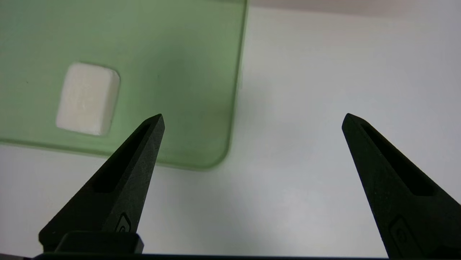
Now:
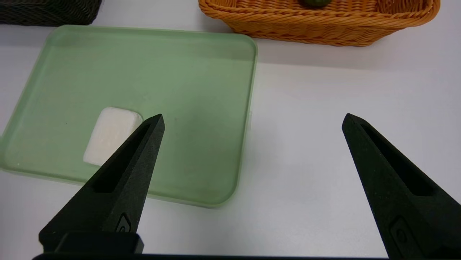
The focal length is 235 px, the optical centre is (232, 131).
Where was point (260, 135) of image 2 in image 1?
[252, 94]
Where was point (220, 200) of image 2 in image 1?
[211, 163]
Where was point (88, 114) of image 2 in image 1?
[53, 70]
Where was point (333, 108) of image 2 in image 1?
[330, 63]
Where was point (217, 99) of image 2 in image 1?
[203, 53]
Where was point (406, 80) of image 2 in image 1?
[408, 32]
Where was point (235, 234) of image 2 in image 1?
[227, 195]
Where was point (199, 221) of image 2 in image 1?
[190, 184]
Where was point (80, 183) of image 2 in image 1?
[58, 149]
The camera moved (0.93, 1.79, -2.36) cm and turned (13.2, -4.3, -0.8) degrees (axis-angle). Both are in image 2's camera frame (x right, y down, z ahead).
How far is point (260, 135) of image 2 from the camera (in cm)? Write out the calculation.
Same point in image 1: (252, 94)
Lens distortion: small
Without the rotation = (252, 94) rotated by (-13.2, 4.3, 0.8) degrees = (270, 149)
Disparity in y = 149 - 135 = 14 px
Pixels from centre = 149 - 131 = 18 px
Depth = (focal length * move down - pixels from centre * move ahead) / disparity = (235 * 1.79 - 18 * (-2.36)) / 14 = (420.65 - (-42.48)) / 14 = 463.13 / 14 = 33.1 cm
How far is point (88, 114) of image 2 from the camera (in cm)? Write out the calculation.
Same point in image 1: (53, 70)
Lens distortion: small
Without the rotation = (53, 70) rotated by (-13.2, 4.3, 0.8) degrees = (85, 125)
Disparity in y = 125 - 114 = 11 px
Pixels from centre = 125 - 131 = -6 px
Depth = (focal length * move down - pixels from centre * move ahead) / disparity = (235 * 1.79 - (-6) * (-2.36)) / 11 = (420.65 - 14.16) / 11 = 406.49 / 11 = 37.0 cm
